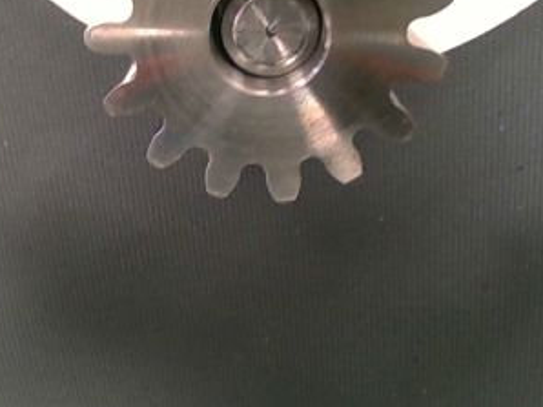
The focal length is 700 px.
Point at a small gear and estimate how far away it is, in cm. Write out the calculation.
Location: (270, 46)
Edge pixels: (133, 61), (432, 14)
Apparent size = sqrt((432 - 133)**2 + (61 - 14)**2) = 303 px
Actual size ~ 4.0 cm
Distance from the camera = focal length * actual size / apparent size = 700 * 4.0 / 303 = 9.2 cm
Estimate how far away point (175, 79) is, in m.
0.096
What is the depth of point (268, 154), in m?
0.098
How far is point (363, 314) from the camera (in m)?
0.154
